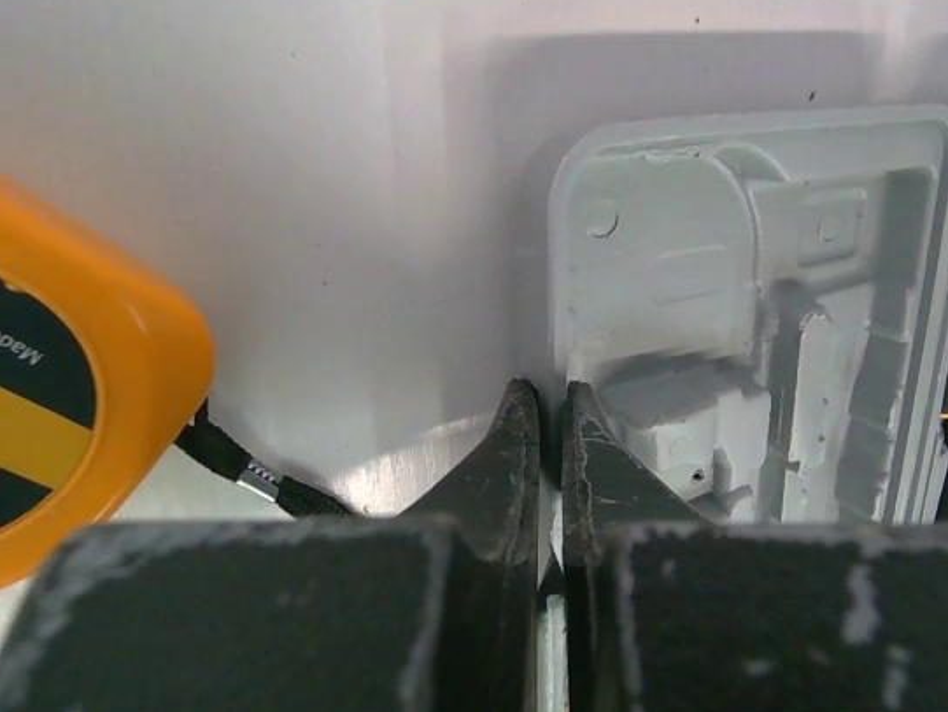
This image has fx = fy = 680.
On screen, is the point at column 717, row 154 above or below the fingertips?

Above

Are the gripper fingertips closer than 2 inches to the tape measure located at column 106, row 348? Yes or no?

No

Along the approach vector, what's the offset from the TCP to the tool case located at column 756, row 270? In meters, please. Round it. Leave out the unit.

0.04

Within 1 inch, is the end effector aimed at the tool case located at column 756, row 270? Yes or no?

No

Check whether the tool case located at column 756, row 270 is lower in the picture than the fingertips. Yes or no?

No

